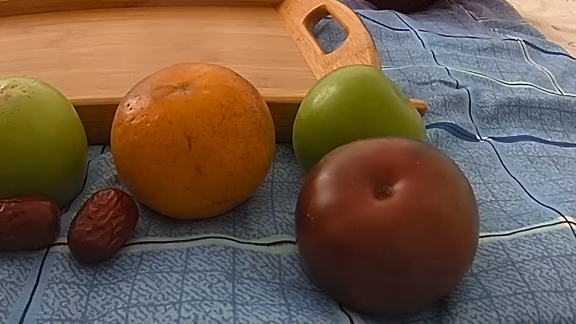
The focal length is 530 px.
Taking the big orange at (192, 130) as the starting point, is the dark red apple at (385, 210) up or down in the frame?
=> Down
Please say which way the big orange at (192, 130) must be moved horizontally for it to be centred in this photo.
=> Right
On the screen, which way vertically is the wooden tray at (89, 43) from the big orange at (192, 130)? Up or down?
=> Up
